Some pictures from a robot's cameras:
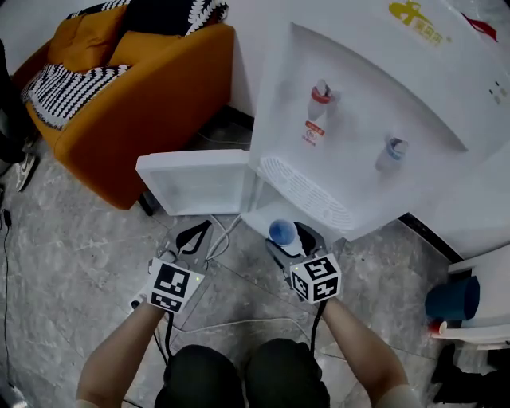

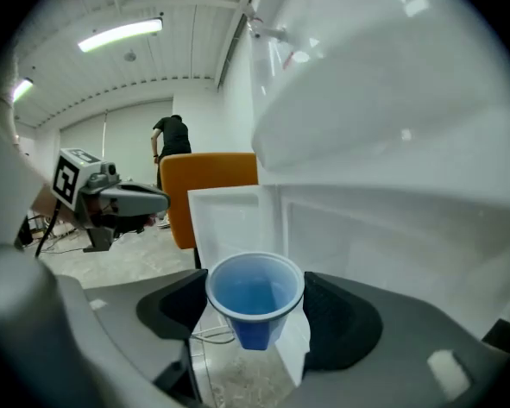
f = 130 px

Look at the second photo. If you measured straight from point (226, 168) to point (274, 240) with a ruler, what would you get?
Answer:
37.5 cm
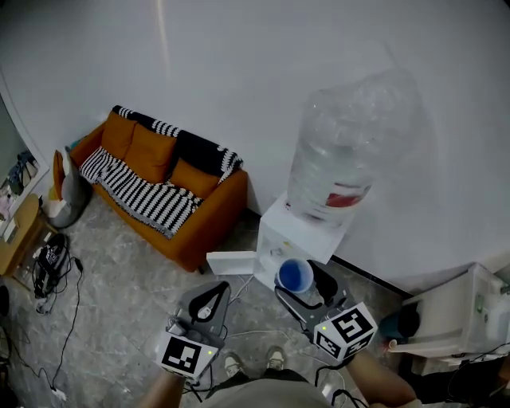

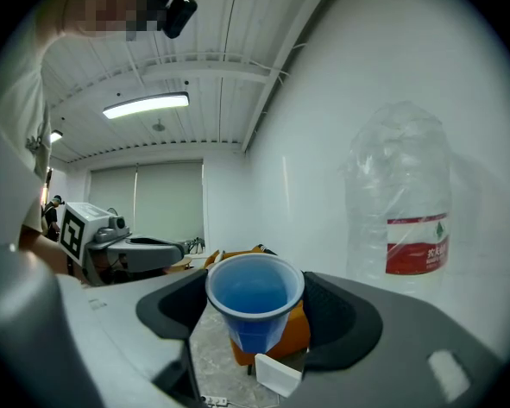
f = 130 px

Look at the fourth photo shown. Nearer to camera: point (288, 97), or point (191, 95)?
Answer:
point (288, 97)
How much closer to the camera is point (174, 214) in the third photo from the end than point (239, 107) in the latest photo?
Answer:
136.3 cm
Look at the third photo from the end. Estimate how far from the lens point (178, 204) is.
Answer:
48.1 cm
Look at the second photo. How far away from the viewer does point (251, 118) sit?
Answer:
121.3 cm
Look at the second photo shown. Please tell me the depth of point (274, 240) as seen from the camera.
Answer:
26.7 cm
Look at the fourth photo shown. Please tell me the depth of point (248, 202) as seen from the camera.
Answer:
287.4 cm
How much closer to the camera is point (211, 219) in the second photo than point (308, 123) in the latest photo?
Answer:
54.4 cm
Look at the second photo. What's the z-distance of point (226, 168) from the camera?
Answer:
52.4 cm
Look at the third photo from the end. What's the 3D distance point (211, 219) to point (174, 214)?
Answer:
21.4 cm
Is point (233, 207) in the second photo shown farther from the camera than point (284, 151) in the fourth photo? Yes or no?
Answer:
no
